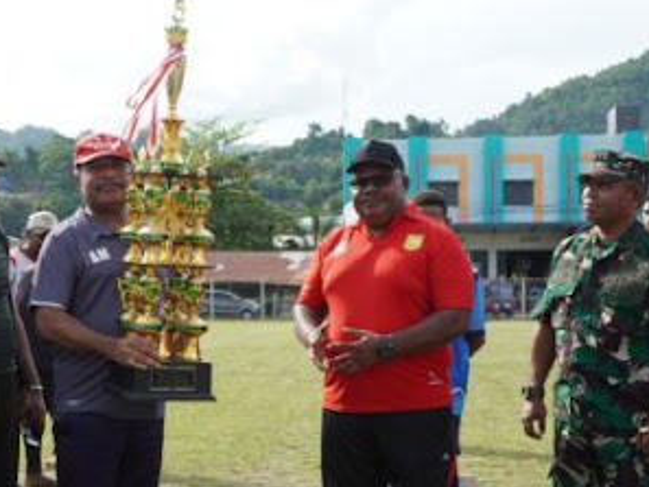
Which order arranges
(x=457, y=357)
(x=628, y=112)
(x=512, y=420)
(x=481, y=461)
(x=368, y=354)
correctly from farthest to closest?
(x=628, y=112) → (x=512, y=420) → (x=481, y=461) → (x=457, y=357) → (x=368, y=354)

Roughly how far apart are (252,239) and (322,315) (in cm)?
5202

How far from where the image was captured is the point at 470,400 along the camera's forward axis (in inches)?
596

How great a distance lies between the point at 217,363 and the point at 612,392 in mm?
17250

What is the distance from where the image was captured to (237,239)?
56923 millimetres

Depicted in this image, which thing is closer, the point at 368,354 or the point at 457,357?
the point at 368,354

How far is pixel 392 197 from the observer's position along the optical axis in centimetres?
490

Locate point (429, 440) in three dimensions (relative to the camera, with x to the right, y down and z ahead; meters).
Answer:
(0.47, 0.88, 4.85)

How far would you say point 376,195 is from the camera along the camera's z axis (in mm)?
4894

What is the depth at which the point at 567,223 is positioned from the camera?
52137 millimetres

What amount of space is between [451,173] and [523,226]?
4355 mm

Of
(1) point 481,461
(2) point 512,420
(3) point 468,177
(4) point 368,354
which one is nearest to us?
(4) point 368,354

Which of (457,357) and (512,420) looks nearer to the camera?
(457,357)

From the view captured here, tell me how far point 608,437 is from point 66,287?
8.10ft

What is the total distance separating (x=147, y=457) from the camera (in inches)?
193

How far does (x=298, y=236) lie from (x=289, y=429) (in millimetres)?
53424

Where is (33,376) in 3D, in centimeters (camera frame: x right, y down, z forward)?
(-140, 64, 515)

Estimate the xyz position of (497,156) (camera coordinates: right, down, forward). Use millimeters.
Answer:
(8121, -4108, 52093)

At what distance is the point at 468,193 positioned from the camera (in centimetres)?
5211

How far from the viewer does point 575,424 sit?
490 centimetres

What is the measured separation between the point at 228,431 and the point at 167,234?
769cm

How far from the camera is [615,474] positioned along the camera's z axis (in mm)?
4801

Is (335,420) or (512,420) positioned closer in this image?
(335,420)
